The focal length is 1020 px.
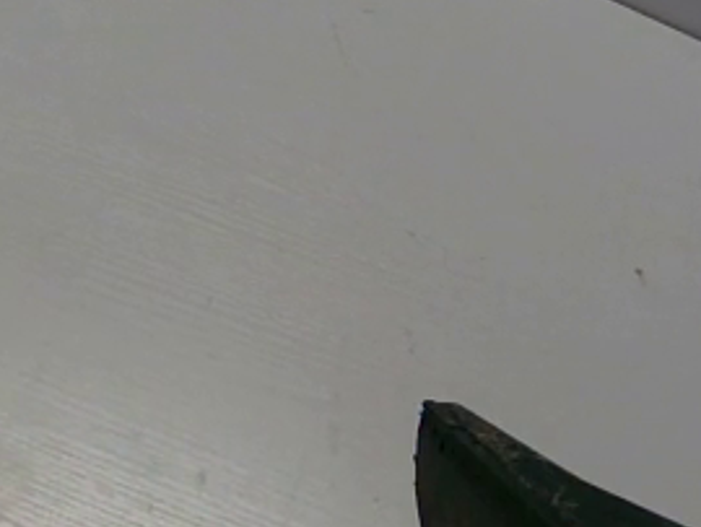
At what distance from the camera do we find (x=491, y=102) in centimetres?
56.7

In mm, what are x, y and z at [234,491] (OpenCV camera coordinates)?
(-49, 97, 431)

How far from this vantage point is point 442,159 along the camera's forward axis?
54.1 centimetres

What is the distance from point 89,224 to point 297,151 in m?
0.113

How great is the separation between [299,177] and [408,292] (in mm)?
76

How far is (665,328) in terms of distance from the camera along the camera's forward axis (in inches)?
21.66

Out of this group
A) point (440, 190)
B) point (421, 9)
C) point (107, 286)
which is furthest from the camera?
point (421, 9)

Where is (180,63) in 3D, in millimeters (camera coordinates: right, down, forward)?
(-85, -100, 506)

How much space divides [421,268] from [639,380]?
4.81 inches

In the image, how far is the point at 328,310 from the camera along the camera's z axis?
48.2cm

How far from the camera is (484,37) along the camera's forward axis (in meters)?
0.584

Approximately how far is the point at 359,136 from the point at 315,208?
2.01 inches

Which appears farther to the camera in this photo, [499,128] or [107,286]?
[499,128]

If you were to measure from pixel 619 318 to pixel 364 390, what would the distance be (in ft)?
0.482

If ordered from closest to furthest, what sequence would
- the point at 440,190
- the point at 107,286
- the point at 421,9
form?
the point at 107,286, the point at 440,190, the point at 421,9

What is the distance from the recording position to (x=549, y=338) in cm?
52.2

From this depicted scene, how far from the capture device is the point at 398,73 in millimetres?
553

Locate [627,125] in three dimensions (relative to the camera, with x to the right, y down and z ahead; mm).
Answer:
(148, -75, 595)

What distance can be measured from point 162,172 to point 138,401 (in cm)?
11.3

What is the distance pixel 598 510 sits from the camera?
104 millimetres

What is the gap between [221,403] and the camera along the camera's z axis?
0.444m
